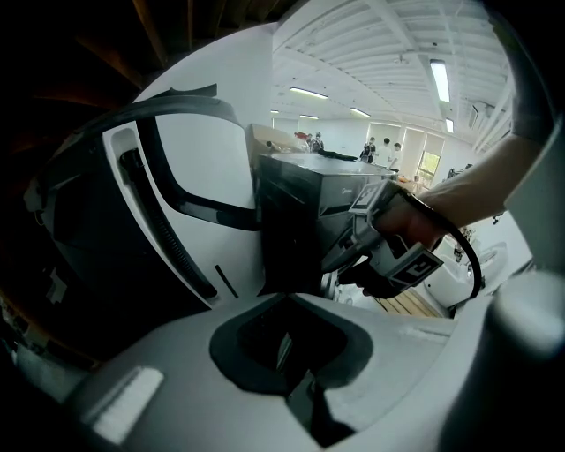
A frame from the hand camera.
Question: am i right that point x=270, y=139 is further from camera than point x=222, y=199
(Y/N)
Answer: Y

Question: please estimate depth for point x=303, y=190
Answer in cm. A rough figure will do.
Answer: 40 cm

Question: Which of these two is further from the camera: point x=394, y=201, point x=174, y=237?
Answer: point x=174, y=237

